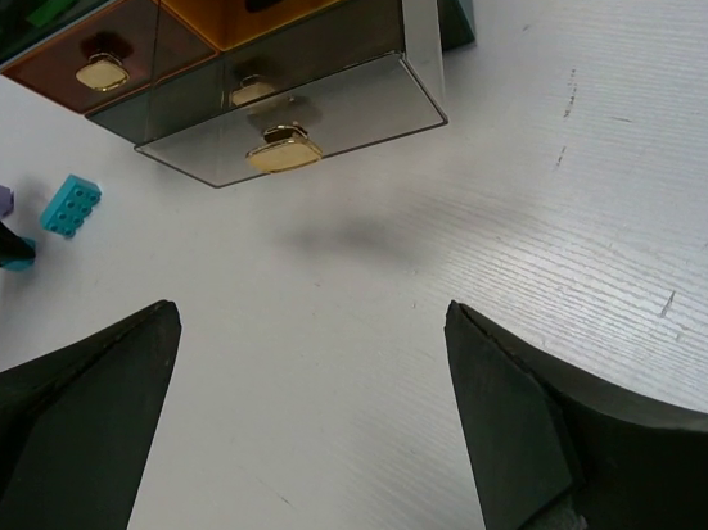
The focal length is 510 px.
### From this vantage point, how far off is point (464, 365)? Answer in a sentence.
The depth is 133 mm.

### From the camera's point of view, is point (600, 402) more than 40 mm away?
yes

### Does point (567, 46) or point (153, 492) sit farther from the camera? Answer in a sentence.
Point (153, 492) is further.

